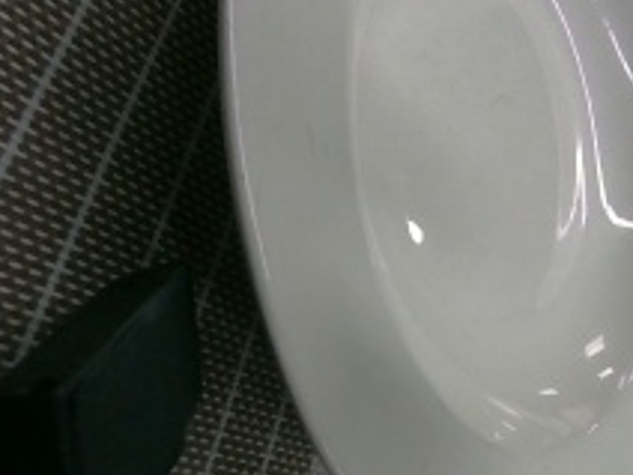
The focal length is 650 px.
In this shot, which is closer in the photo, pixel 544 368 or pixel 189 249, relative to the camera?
pixel 189 249

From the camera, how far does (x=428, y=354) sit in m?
0.141

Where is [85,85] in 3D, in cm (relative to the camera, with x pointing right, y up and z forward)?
(-3.5, 2.3, 10.5)

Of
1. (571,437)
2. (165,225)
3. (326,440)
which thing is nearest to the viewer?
(326,440)

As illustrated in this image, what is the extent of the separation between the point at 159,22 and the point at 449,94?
74mm

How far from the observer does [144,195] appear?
0.112 meters

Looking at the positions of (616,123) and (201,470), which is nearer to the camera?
(201,470)

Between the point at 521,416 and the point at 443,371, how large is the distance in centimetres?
3.1

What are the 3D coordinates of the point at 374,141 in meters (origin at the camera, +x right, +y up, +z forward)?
(0.013, 0.020, 0.137)

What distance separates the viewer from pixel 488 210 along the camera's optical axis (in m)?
0.171

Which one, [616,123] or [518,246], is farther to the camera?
[616,123]

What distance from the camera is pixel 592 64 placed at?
20.2 cm

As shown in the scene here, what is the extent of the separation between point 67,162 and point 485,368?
107 mm

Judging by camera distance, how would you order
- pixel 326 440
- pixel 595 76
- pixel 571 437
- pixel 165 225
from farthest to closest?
pixel 595 76 > pixel 571 437 > pixel 165 225 > pixel 326 440

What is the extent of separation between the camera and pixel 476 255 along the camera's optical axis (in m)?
0.167

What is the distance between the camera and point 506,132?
177 mm

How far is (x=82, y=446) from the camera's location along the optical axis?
6.5 centimetres

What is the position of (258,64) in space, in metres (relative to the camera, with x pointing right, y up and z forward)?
(-0.007, 0.022, 0.085)

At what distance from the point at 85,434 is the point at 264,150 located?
1.56 inches

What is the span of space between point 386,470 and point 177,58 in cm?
7.8

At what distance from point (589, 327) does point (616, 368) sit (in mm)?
14

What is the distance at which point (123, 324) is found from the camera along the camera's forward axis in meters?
0.074

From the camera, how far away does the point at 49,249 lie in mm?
101
